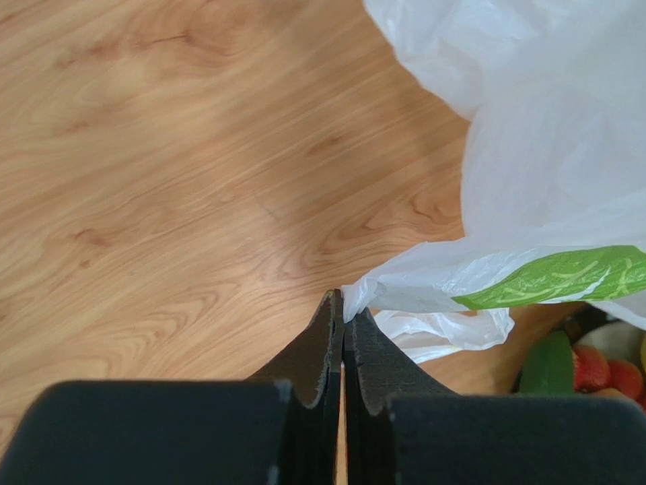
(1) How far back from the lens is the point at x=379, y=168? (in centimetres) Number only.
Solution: 32.8
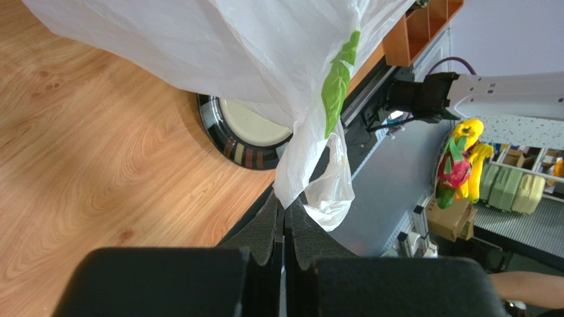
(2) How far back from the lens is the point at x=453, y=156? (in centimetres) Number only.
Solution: 84.6
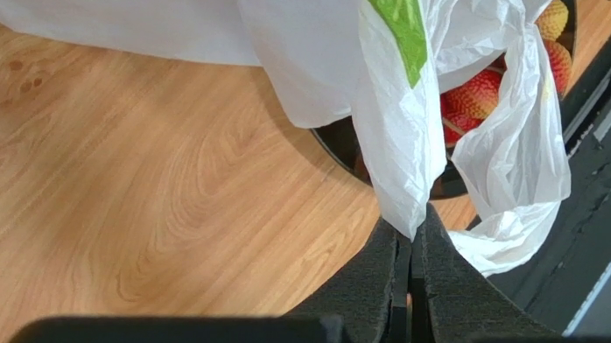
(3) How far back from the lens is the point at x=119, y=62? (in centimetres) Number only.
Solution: 31.2
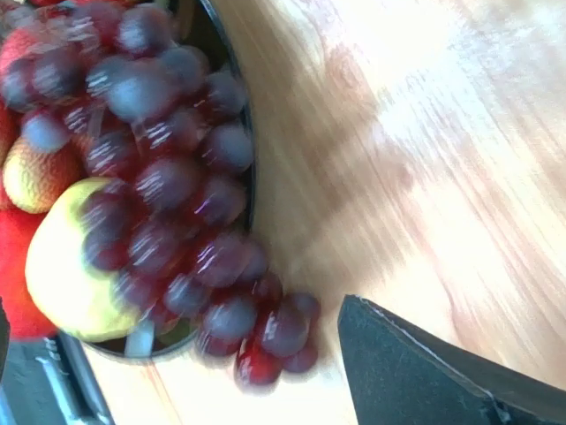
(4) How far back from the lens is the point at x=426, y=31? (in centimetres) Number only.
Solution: 22.6
